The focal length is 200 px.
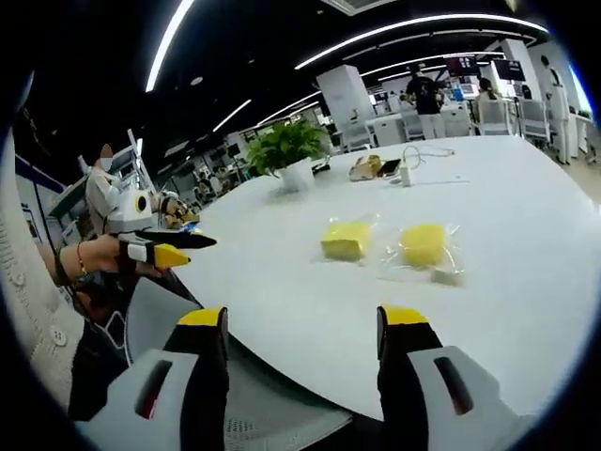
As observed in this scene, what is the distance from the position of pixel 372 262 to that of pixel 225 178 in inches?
235.58

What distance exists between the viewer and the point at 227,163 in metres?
5.611

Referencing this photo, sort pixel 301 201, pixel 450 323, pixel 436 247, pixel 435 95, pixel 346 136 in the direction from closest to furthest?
1. pixel 450 323
2. pixel 436 247
3. pixel 301 201
4. pixel 435 95
5. pixel 346 136

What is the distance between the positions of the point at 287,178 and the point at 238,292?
594mm

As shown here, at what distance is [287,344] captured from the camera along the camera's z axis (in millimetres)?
257

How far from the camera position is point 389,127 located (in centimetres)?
270.1

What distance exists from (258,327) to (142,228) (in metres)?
0.261

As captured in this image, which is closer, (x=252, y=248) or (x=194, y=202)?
(x=252, y=248)

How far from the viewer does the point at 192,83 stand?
2507 millimetres

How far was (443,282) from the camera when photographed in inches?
9.02

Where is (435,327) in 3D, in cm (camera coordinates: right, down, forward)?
(16.8, 13.2, 18.1)

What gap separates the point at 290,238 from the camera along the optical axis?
54.9cm

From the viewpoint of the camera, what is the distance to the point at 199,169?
5223mm

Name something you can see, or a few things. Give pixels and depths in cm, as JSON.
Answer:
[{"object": "rounder block", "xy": [423, 244], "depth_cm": 26.9}, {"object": "squarer block", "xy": [346, 240], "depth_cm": 36.4}]

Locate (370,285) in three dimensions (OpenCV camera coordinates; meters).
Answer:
(0.112, 0.102, 0.297)

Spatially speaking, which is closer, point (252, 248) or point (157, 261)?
point (157, 261)

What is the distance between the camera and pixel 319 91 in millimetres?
4764

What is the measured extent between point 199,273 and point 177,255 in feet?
1.453
